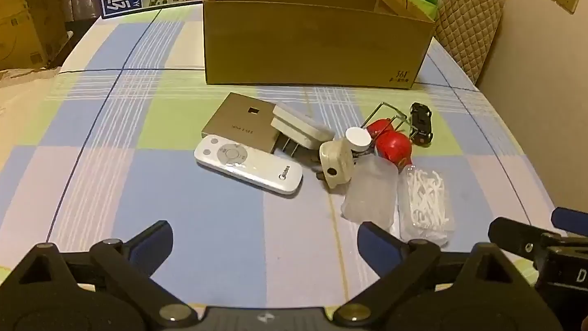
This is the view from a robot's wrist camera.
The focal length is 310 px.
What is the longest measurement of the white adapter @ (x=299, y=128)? 6.3 cm
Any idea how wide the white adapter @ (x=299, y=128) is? 3.0 cm
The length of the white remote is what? 11.8 cm
